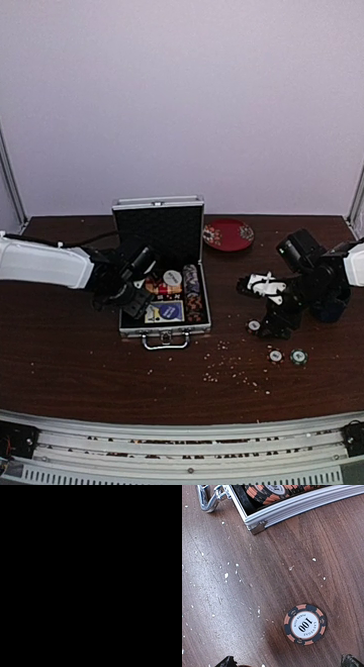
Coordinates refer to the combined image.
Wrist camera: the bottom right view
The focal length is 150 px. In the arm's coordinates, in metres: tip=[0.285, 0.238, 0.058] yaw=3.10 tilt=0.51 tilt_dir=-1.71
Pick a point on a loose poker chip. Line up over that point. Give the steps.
Loose poker chip: at (305, 624)
Where the gripper would land: (286, 645)
Error right in the picture: about 0.018 m
Error up in the picture: about 0.023 m
Picture right, in the arm's axes = (cos(yaw), sin(yaw)) = (cos(3.10), sin(3.10)) = (-0.999, 0.042)
Picture up, in the arm's axes = (-sin(yaw), cos(yaw)) = (-0.042, -0.999)
Move = error right * picture right + error up * picture up = 0.018 * (-0.999, 0.042) + 0.023 * (-0.042, -0.999) = (-0.019, -0.022) m
Goal = tip + move = (0.285, 0.238) + (-0.019, -0.022) = (0.266, 0.216) m
Distance to move = sqrt((-0.019)^2 + (-0.022)^2) = 0.029 m
Lined up before moving (within 0.02 m)? 0.029 >= 0.02, so no
